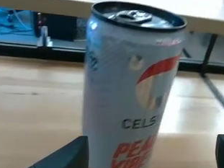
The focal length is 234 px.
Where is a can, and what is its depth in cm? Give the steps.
Location: (130, 105)
Edge pixels: (83, 97), (161, 118)
Apparent span = √((161 − 83)² + (118 − 97)²) = 81 px
Physical span ≈ 5.0 cm
Depth = focal length × physical span / apparent span = 234 × 5.0 / 81 = 14.4 cm
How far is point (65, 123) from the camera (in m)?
0.285
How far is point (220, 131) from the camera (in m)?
0.317
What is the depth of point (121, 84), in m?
0.124
